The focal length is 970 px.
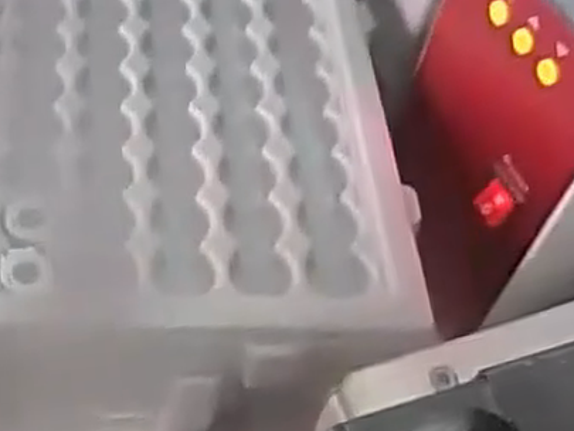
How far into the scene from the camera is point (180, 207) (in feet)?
1.546

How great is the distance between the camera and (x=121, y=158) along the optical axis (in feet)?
1.575

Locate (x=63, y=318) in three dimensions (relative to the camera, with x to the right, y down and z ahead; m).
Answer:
(-0.097, 0.045, 0.412)

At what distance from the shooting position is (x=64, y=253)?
0.440m

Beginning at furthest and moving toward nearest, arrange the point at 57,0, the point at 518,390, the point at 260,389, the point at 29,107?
1. the point at 57,0
2. the point at 29,107
3. the point at 260,389
4. the point at 518,390

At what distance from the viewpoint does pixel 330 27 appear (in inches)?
22.16

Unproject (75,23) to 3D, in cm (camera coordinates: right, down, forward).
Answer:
(-11.9, -10.9, 53.5)

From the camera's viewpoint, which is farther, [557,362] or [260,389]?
[260,389]

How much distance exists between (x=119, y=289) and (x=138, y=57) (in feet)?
0.511

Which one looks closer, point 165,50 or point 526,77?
point 526,77

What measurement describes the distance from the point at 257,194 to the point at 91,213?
0.083 metres

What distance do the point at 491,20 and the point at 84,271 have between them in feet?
0.717

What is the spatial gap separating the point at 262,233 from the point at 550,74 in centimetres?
14.3

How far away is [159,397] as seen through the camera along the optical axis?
448 mm

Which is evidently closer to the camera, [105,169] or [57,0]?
[105,169]

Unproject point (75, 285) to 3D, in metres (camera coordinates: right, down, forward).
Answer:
(-0.095, 0.032, 0.427)

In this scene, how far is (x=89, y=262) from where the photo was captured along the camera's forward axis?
438 millimetres

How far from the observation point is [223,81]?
1.774 feet

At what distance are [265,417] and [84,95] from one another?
0.622 feet

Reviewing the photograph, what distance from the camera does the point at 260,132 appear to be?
0.515m

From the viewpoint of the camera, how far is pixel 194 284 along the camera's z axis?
43.9 cm

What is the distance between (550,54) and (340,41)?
140 millimetres

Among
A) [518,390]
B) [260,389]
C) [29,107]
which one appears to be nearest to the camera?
[518,390]
